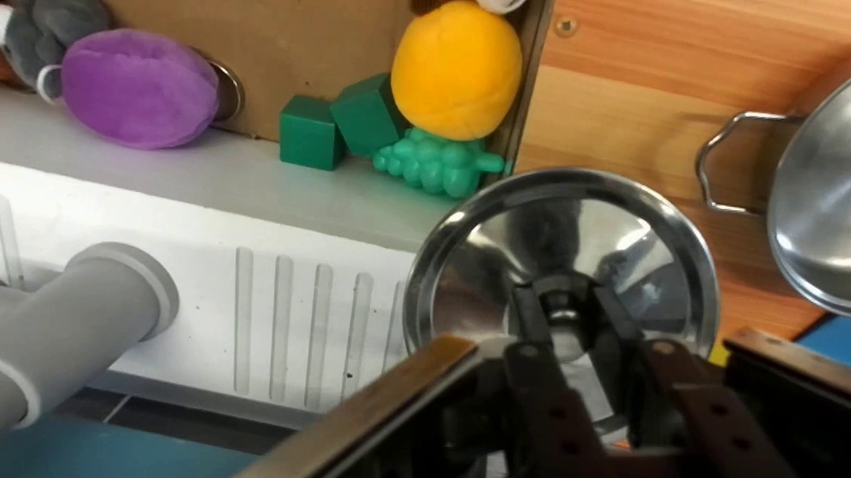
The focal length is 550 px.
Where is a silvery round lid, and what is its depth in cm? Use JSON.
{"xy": [484, 263], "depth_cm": 17.8}
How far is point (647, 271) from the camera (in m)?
0.176
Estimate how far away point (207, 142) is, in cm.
31.7
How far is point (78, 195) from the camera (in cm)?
24.7
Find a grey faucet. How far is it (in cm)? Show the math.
Position in the image: (82, 301)
Edge pixels: (38, 287), (100, 373)
Span in pixels = √((100 - 38)² + (373 - 287)²) = 106 px
Actual span ≈ 4.3 cm
Depth = focal length × actual span / span in pixels = 550 × 4.3 / 106 = 22.3 cm
